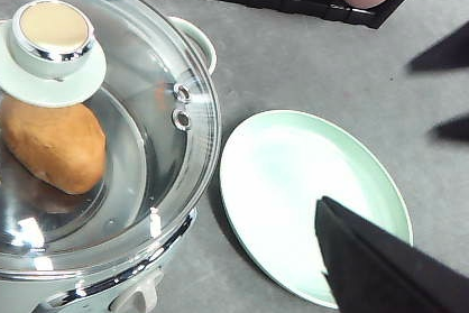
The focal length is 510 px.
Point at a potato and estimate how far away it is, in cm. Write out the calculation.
Pixel: (57, 141)
Opposite edges: (3, 140), (105, 153)
Span in pixels = √((105 − 3)² + (153 − 140)²) = 103 px
Actual span ≈ 7.4 cm
Distance = focal length × actual span ÷ span in pixels = 510 × 7.4 ÷ 103 = 36.6 cm
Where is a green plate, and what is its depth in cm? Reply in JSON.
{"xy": [286, 158], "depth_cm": 54.6}
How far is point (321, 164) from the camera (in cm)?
55.6
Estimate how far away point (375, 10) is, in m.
0.717
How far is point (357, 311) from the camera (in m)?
0.105
